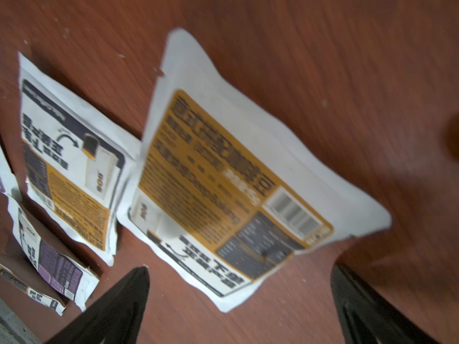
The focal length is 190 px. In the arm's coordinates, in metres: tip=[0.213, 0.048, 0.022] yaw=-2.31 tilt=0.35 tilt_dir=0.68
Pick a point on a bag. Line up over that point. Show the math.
Bag: at (231, 202)
Spot straight below the gripper: (247, 264)
Gap right in the picture ≈ -0.008 m
Gap up in the picture ≈ 0.035 m
Picture right, in the arm's axes = (cos(yaw), sin(yaw)) = (cos(-2.31), sin(-2.31)) = (-0.674, -0.739)
Picture up, in the arm's axes = (-sin(yaw), cos(yaw)) = (0.739, -0.674)
Move = gap right × picture right + gap up × picture up = -0.008 × (-0.674, -0.739) + 0.035 × (0.739, -0.674) = (0.031, -0.018) m
Target = tip + move = (0.213, 0.048) + (0.031, -0.018) = (0.244, 0.030) m
Distance to move = √(0.031² + (-0.018)²) = 0.036 m
Lined up to begin with (within 0.02 m)? 0.036 ≥ 0.02, so no
